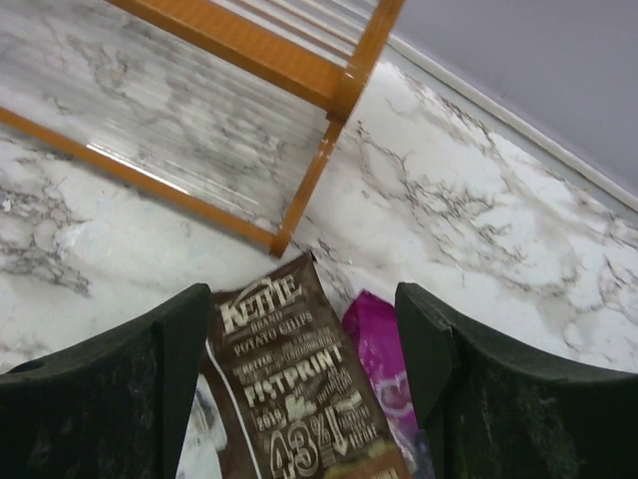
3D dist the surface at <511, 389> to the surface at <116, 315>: 28.3 cm
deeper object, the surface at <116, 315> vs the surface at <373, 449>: The surface at <116, 315>
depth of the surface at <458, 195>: 36.3 cm
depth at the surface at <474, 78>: 39.7 cm
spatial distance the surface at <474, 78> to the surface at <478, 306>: 23.1 cm
